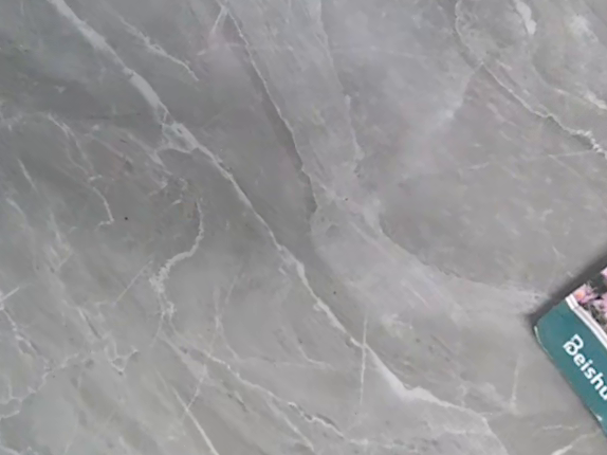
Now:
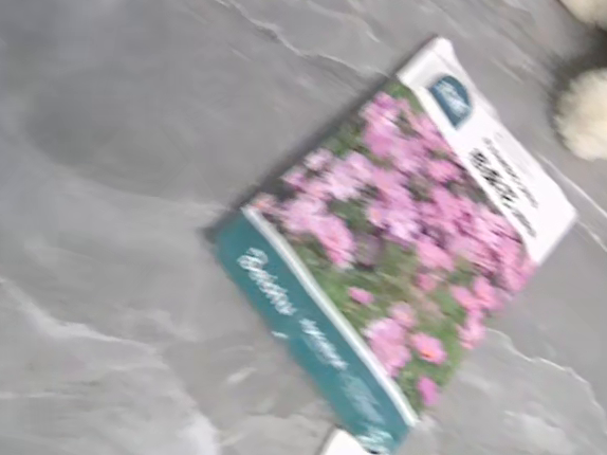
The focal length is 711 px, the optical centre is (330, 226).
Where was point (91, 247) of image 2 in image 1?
[433, 323]
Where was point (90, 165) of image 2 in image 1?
[432, 254]
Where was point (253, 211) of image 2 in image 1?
[573, 300]
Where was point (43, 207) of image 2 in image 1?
[396, 288]
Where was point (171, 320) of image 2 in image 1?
[499, 393]
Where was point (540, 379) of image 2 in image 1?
out of view
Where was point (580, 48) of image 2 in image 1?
out of view
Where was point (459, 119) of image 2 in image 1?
out of view
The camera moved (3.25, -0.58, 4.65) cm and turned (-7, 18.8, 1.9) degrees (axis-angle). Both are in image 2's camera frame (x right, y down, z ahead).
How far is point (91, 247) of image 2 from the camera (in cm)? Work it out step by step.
Match in image 1: (433, 323)
Lens distortion: small, but non-square pixels can throw off triangulation
Estimated depth ≈ 27.1 cm
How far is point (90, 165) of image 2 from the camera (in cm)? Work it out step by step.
Match in image 1: (432, 254)
Lens distortion: small
Corrected for the turn = (432, 254) rotated by (7, -18.8, -1.9) degrees = (196, 167)
Shift in x = 196 − 90 = 106 px
Pixels from centre = 196 − 330 = -134 px
Depth = (focal length × move right − pixels from centre × move ahead) ÷ shift = (711 × 3.25 − (-134) × 4.65) ÷ 106 = (2310.75 − (-623.1)) ÷ 106 = 2933.85 ÷ 106 = 27.7 cm
